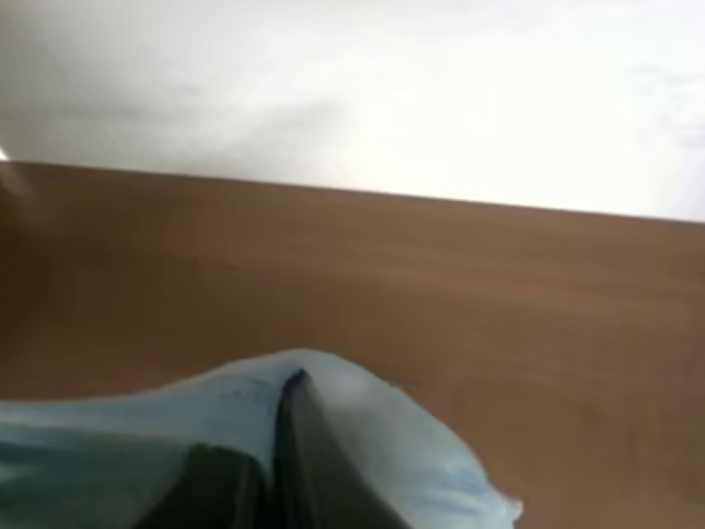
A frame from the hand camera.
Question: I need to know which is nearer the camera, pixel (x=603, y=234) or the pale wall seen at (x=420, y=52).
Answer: The pale wall seen at (x=420, y=52), it seems.

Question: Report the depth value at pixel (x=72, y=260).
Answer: That's 0.858 meters.

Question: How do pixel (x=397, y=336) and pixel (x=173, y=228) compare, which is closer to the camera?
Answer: Should be pixel (x=397, y=336).

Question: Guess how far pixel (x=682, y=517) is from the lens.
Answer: It's roughly 0.545 meters from the lens.

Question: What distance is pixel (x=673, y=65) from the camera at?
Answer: Around 0.571 meters.

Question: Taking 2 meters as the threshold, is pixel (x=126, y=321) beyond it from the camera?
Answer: no

